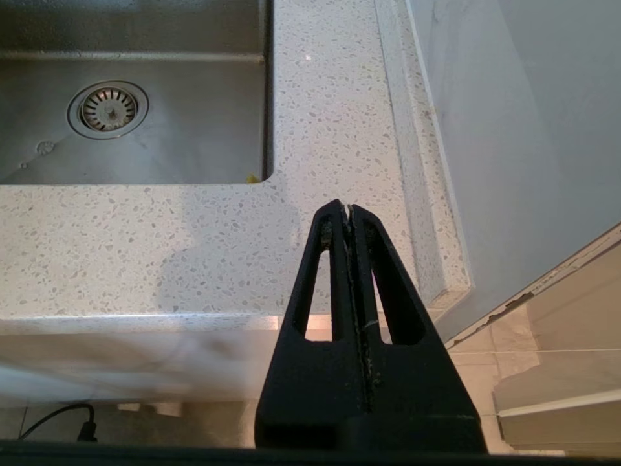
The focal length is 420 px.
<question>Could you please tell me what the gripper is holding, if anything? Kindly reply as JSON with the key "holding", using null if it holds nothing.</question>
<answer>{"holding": null}</answer>
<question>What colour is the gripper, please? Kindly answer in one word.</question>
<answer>Black</answer>
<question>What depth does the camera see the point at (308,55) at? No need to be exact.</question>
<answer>Close to 36 centimeters.</answer>
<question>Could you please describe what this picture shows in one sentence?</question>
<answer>A black gripper is positioned above a pale speckled countertop, with a stainless steel sink at the upper left and a plain light-coloured wall on the right.</answer>
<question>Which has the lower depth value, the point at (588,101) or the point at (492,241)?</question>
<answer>the point at (588,101)</answer>
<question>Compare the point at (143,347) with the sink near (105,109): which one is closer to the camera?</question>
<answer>The point at (143,347) is nearer.</answer>
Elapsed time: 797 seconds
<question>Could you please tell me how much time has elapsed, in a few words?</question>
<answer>797 seconds have elapsed.</answer>
